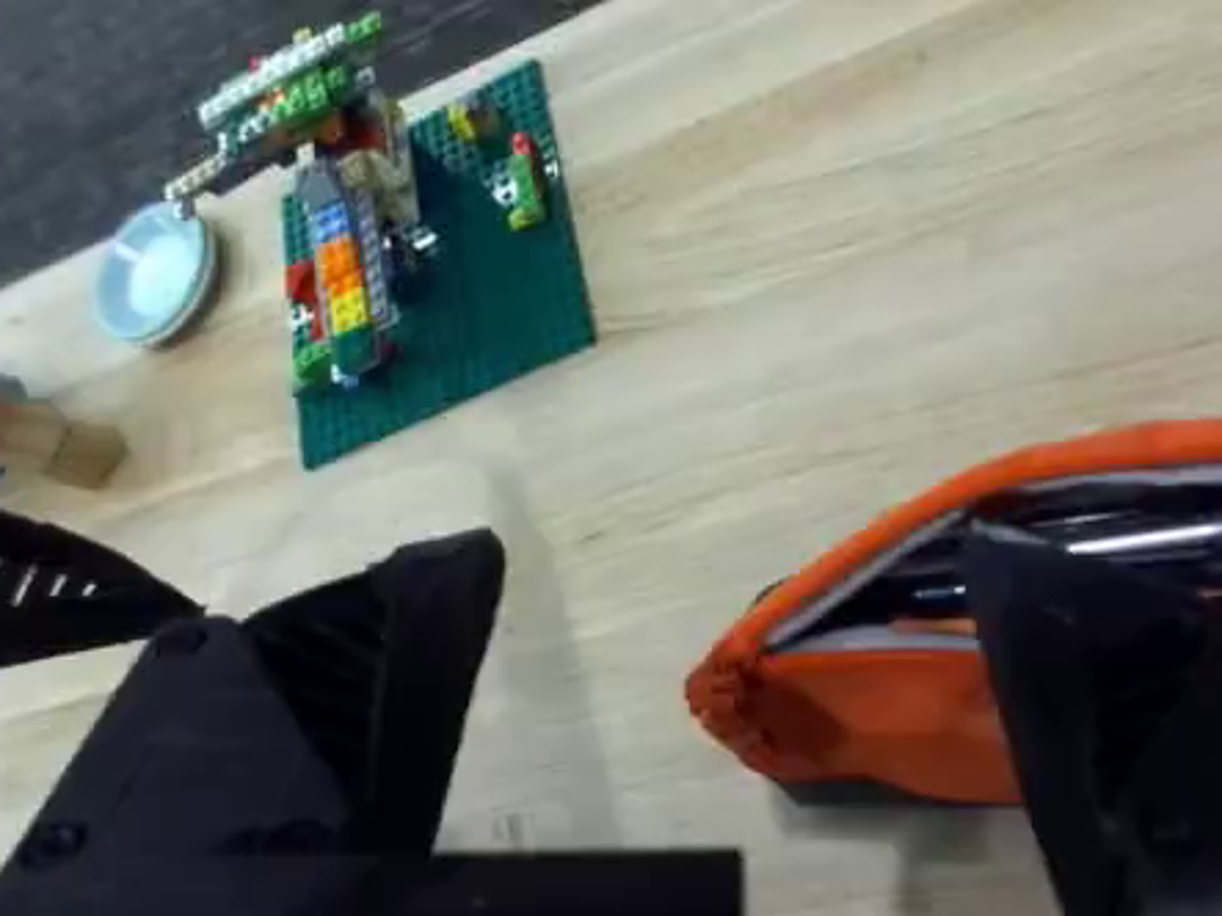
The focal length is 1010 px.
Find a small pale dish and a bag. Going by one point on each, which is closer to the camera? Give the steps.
Small pale dish: pixel (155, 277), depth ≈ 54.9 cm
Bag: pixel (892, 724), depth ≈ 26.7 cm
Compare the depths: 26.7 < 54.9
Closer: bag
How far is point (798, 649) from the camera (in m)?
0.26
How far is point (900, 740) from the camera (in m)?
0.27
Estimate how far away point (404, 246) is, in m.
0.48
